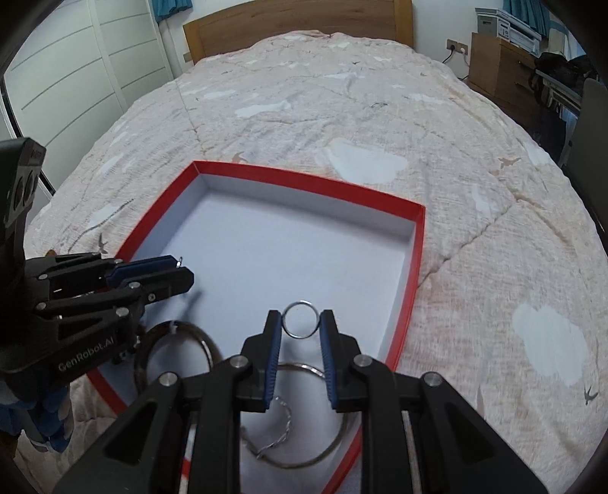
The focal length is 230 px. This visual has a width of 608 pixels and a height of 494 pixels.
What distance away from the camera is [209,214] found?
20.5cm

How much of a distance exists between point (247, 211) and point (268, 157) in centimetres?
9.9

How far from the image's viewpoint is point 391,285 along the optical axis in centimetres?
14.9

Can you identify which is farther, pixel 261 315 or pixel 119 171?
pixel 119 171

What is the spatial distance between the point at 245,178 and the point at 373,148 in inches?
6.07

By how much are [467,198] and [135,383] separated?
1.080ft

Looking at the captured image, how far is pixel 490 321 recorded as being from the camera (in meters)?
0.12

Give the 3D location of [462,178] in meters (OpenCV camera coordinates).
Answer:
(0.175, -0.084, 0.198)

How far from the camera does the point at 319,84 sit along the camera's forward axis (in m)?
0.45

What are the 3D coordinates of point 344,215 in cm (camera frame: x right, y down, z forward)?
(3.3, -3.0, 17.2)

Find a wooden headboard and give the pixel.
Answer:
[296,22]

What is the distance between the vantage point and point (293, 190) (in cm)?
17.5

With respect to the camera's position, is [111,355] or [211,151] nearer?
[111,355]

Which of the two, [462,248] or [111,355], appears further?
[462,248]

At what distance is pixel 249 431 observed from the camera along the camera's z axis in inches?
4.25

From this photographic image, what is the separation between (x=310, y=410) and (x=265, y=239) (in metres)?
0.13

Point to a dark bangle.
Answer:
(173, 344)

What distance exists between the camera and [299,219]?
0.19 m

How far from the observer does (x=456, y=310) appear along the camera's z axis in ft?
0.42

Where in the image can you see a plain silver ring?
(300,320)
